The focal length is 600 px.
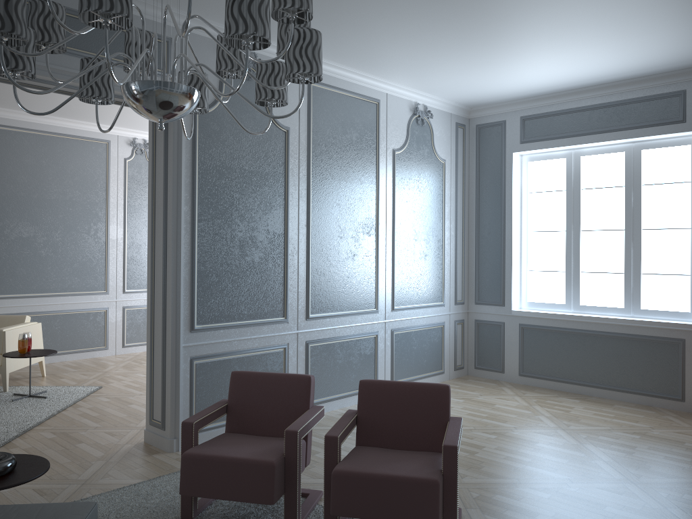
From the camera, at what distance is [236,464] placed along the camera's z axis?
8.52ft

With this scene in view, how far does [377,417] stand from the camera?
2908 mm

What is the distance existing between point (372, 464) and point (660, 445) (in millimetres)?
2451

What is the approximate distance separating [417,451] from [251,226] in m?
2.02

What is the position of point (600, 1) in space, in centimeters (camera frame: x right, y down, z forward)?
(150, -145, 352)

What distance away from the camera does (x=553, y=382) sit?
557cm

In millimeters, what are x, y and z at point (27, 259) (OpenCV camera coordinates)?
(-3468, 118, 6521)

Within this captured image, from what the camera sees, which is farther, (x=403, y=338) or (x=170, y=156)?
(x=403, y=338)

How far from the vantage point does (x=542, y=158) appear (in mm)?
5840

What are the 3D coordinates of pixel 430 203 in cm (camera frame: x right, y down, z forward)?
(80, -44, 572)

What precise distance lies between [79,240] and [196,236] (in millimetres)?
3728

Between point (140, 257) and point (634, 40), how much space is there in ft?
19.2

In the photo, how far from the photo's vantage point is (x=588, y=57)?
4.52 metres

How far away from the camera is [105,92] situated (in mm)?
2096

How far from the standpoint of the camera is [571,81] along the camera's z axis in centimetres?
515

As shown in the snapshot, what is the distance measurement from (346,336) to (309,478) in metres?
1.65

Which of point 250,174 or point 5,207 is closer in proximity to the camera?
point 250,174

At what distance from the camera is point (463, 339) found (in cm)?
613

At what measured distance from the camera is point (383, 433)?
2886 mm

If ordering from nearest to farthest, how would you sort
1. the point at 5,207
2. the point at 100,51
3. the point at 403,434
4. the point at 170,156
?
the point at 100,51 → the point at 403,434 → the point at 170,156 → the point at 5,207

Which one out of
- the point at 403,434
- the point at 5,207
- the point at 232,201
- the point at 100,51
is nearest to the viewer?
the point at 100,51

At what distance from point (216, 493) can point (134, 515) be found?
1.74 ft

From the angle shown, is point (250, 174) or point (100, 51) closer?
point (100, 51)
